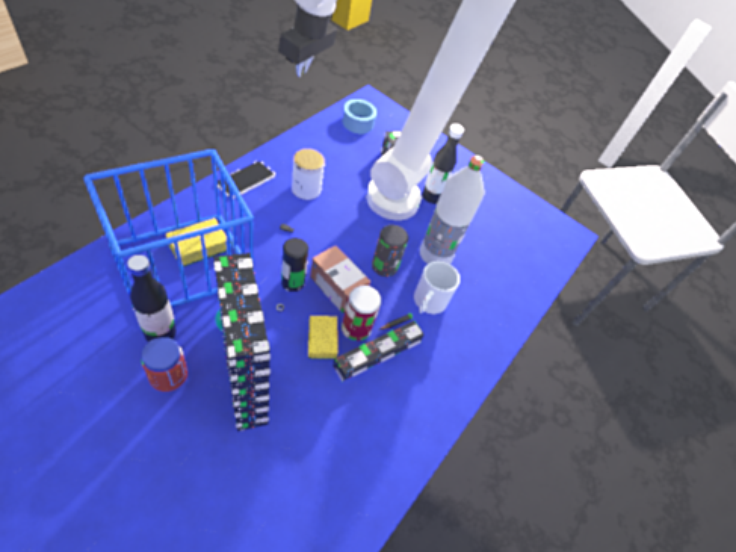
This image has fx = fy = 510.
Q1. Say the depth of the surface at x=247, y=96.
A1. about 2.55 meters

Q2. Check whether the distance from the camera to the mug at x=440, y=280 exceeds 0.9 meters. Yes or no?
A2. yes

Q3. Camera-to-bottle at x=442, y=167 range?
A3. about 1.30 meters

